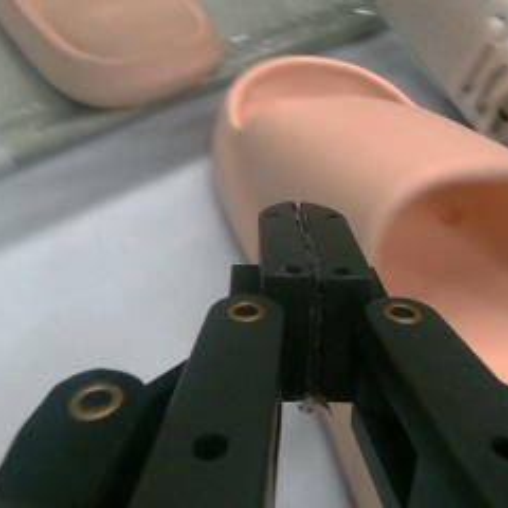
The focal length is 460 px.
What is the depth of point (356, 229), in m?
0.106
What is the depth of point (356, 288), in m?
0.082
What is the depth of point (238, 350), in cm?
6.7
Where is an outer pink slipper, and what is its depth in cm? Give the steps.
Location: (121, 51)
Edge pixels: (24, 53), (221, 53)
Apparent span = 221 - 24 = 197 px
Real span ≈ 9.6 cm
Distance = focal length × real span / apparent span = 460 × 9.6 / 197 = 22.4 cm
